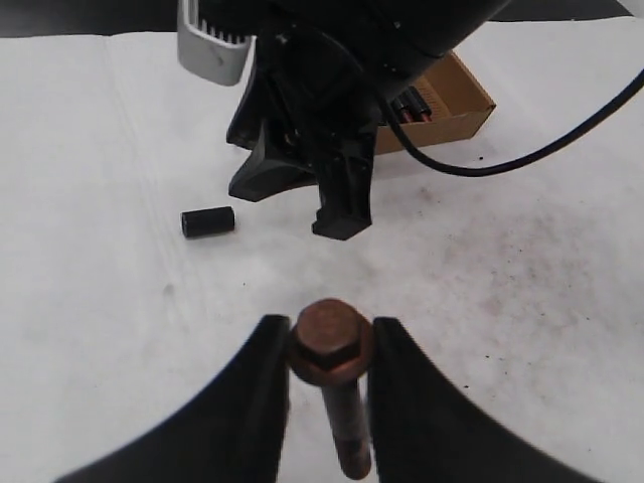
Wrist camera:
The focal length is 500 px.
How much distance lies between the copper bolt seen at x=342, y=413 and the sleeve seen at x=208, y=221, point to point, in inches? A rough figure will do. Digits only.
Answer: 9
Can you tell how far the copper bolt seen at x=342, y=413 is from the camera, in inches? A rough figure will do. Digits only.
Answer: 5
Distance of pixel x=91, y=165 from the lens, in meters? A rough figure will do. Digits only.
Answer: 0.36
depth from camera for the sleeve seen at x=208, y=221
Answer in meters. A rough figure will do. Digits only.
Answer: 0.34
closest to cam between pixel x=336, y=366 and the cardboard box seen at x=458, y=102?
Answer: pixel x=336, y=366
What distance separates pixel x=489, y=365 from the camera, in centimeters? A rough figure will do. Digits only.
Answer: 34
